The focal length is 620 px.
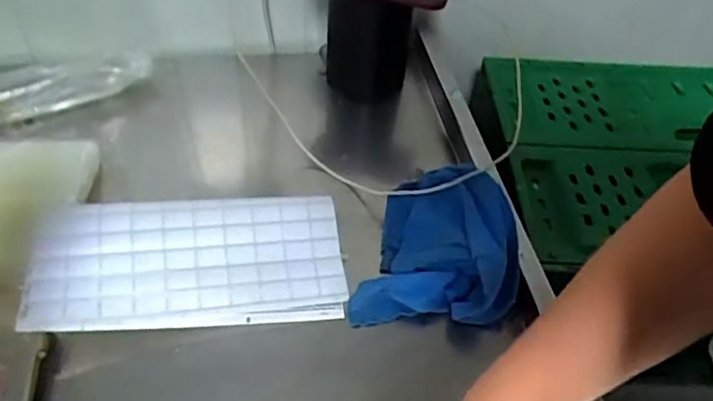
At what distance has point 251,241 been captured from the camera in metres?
0.594

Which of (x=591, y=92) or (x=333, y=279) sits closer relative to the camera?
(x=333, y=279)

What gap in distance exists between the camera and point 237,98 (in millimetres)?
828

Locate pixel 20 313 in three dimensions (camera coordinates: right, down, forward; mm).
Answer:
(-277, 93, 510)

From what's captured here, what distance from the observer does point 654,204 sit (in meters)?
0.399

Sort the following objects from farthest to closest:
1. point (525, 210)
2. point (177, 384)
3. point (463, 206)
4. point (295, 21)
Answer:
point (295, 21) > point (525, 210) > point (463, 206) > point (177, 384)

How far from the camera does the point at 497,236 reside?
58.9cm

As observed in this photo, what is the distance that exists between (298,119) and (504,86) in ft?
0.973

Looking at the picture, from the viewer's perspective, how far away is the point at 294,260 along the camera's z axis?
1.964 feet

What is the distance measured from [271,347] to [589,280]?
11.21 inches

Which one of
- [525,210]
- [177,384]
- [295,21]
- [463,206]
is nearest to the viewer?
[177,384]

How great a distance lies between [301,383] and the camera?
532 mm

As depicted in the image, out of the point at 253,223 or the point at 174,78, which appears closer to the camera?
the point at 253,223

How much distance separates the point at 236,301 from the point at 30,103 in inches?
13.83

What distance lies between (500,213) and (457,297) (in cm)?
9.7

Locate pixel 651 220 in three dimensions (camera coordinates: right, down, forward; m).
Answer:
(0.187, 0.012, 0.392)

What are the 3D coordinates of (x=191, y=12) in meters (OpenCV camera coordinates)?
(-0.247, -0.281, 0.929)

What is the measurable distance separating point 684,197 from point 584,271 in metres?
0.077

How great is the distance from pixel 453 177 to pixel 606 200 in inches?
8.21

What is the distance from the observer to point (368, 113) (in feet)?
2.726

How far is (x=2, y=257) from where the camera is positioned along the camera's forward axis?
0.561 m

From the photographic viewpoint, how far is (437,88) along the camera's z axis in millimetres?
795
